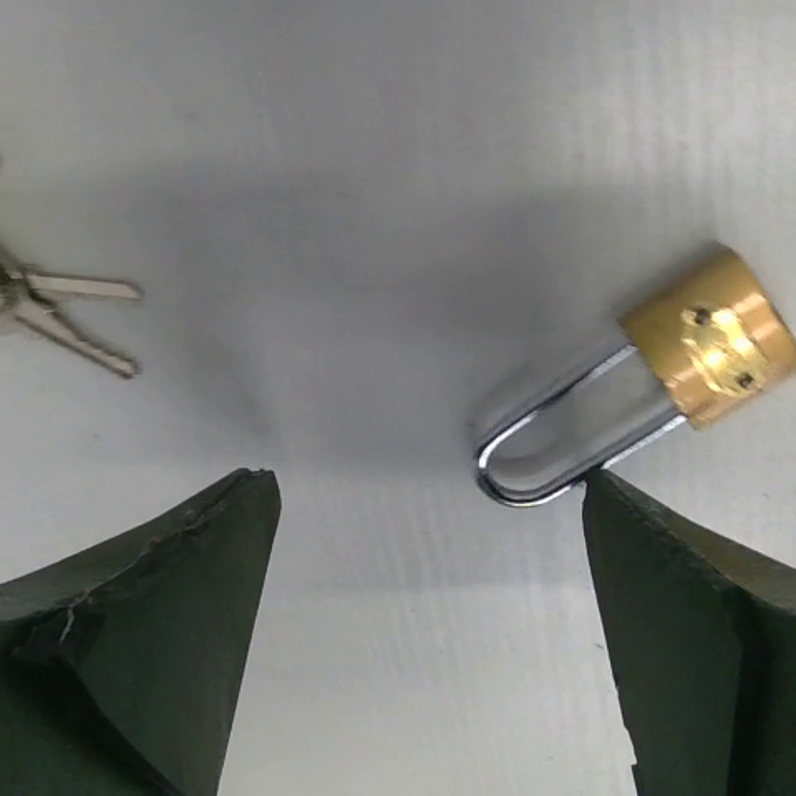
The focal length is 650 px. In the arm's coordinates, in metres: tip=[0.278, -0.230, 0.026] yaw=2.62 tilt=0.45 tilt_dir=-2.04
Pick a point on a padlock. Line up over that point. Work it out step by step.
Padlock: at (712, 340)
Where the gripper would land: (427, 459)
Offset right in the image ≈ 0.057 m
Offset up in the image ≈ 0.037 m
Image right, in the arm's axes = (cos(yaw), sin(yaw)) = (cos(2.62), sin(2.62)) = (-0.867, 0.498)
Image up, in the arm's axes = (-sin(yaw), cos(yaw)) = (-0.498, -0.867)
Move = offset right * image right + offset up * image up = 0.057 * (-0.867, 0.498) + 0.037 * (-0.498, -0.867) = (-0.068, -0.004) m
Goal = tip + move = (0.278, -0.230) + (-0.068, -0.004) = (0.210, -0.234) m
Distance to move = sqrt((-0.068)^2 + (-0.004)^2) = 0.068 m
Lined up already (within 0.02 m)? 0.068 >= 0.02, so no
